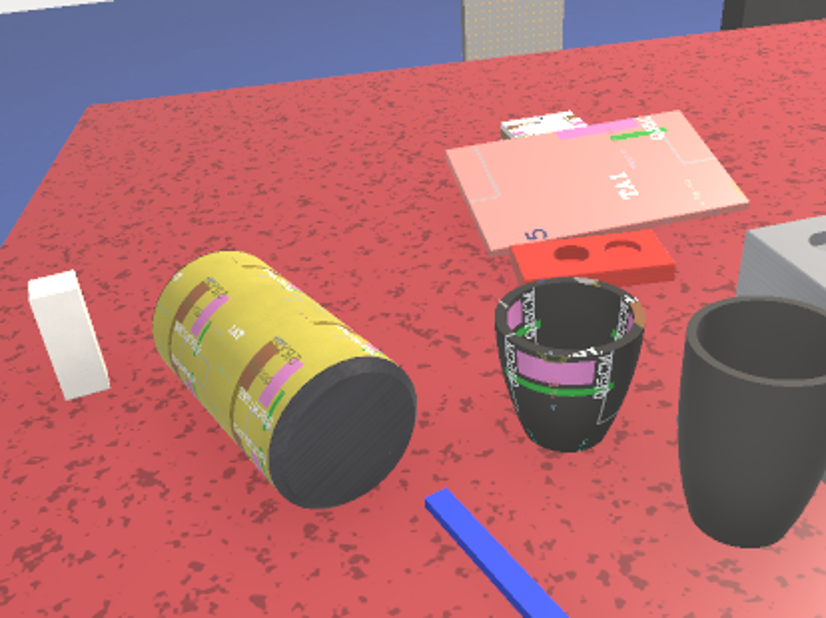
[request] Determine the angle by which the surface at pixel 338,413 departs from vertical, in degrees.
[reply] 0 degrees
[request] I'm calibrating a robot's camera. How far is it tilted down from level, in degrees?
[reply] 32 degrees
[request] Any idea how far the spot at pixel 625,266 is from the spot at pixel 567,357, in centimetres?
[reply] 15.9 cm
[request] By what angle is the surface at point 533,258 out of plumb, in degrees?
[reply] 90 degrees
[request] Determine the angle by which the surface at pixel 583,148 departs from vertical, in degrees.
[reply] 73 degrees
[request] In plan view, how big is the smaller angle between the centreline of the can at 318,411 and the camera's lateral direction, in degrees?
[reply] 54 degrees
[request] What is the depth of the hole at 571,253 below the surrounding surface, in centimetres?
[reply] 0.9 cm
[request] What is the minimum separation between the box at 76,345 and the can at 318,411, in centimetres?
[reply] 3.4 cm
